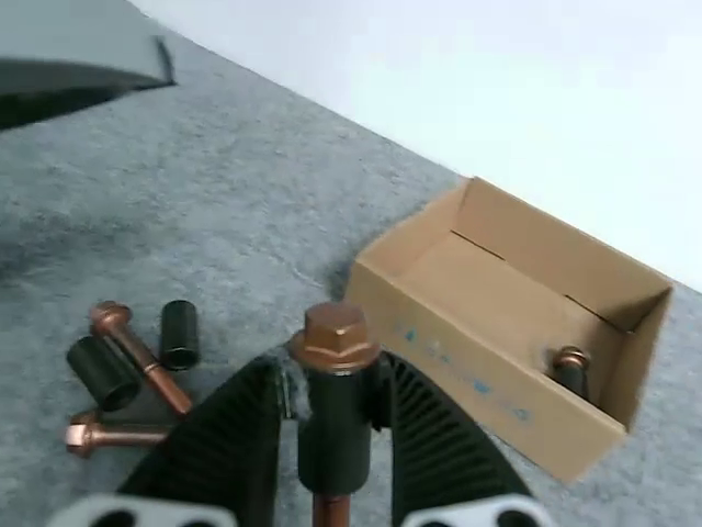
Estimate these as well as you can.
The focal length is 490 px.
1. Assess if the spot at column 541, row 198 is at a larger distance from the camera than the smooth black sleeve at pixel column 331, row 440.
Yes.
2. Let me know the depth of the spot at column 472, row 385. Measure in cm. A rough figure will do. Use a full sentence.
Relative to the camera, the spot at column 472, row 385 sits at a depth of 26 cm.
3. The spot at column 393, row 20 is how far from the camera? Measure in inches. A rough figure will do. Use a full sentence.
From where the picture was taken, the spot at column 393, row 20 is about 19 in away.
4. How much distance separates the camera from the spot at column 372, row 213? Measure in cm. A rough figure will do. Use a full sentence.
The camera sees the spot at column 372, row 213 at a depth of 42 cm.
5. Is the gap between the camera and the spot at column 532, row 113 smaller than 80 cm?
Yes.
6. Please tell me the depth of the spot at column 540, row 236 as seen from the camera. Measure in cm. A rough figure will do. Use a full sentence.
The spot at column 540, row 236 lies at roughly 38 cm from the camera.
